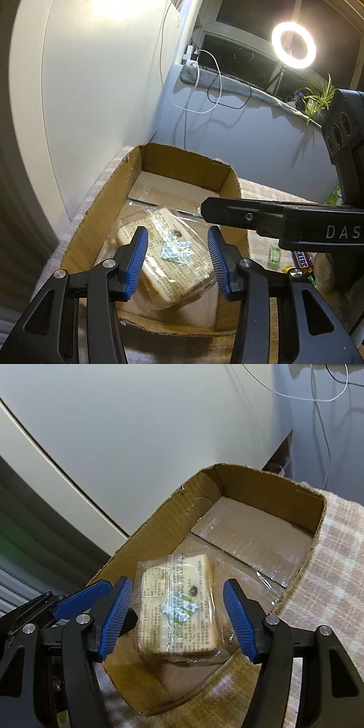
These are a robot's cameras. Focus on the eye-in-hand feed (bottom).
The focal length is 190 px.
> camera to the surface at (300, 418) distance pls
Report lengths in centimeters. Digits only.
44.6
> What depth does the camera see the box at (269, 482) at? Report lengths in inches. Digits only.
7.8
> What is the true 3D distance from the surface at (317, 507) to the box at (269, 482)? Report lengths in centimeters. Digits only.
6.5
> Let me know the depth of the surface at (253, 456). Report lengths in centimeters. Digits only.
42.3
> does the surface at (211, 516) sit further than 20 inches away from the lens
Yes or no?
No.
